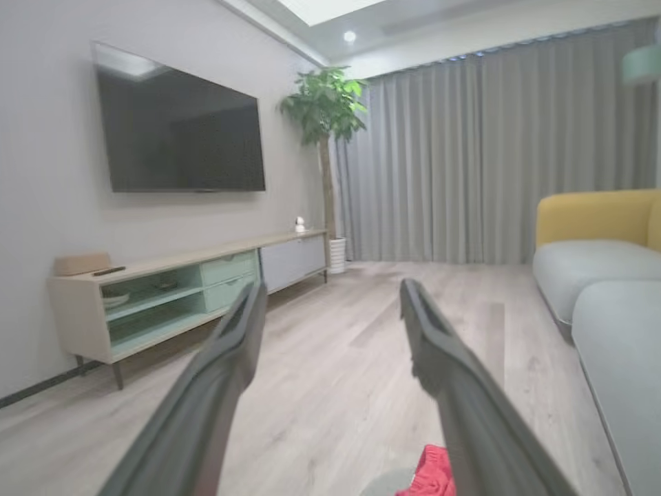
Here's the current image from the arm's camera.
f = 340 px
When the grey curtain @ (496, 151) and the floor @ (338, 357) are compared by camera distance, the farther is the grey curtain.
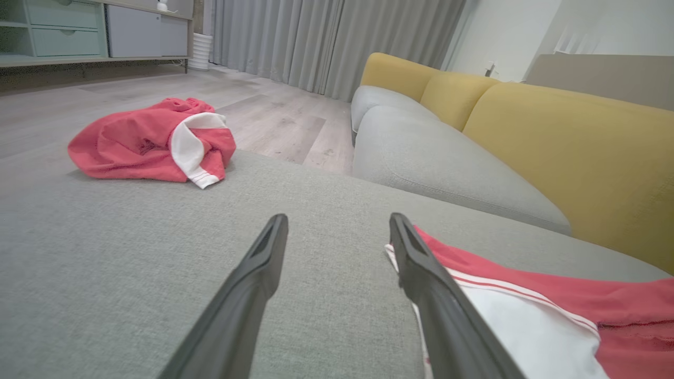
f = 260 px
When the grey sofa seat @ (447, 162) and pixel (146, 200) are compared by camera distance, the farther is the grey sofa seat @ (447, 162).
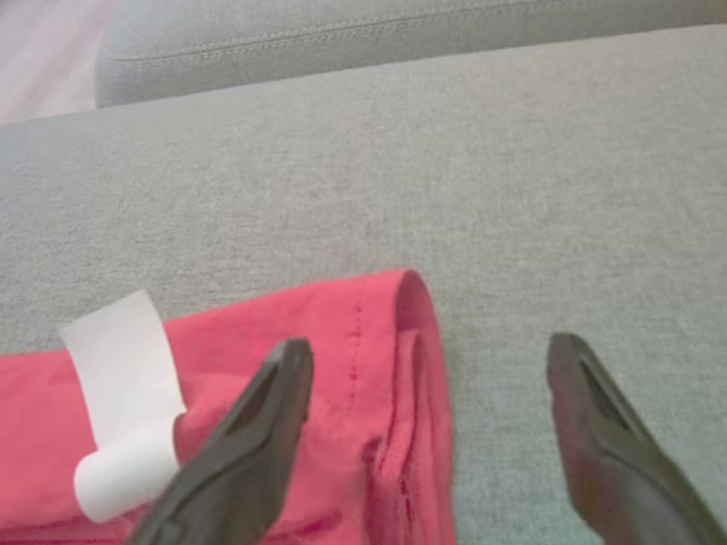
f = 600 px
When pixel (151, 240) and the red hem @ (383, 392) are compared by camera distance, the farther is pixel (151, 240).
